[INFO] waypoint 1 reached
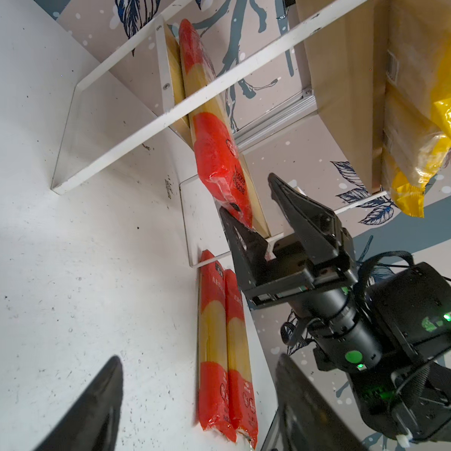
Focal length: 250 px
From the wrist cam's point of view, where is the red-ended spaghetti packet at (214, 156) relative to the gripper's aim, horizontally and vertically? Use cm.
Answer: 1.6 centimetres to the right, then 3.7 centimetres up.
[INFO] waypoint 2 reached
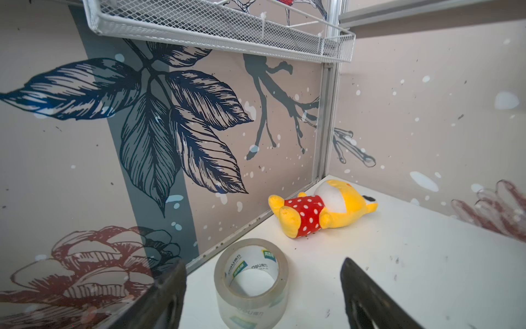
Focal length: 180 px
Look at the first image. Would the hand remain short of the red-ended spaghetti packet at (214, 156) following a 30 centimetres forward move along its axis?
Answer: No.
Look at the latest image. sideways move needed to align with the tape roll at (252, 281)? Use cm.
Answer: 1.2 centimetres to the left.
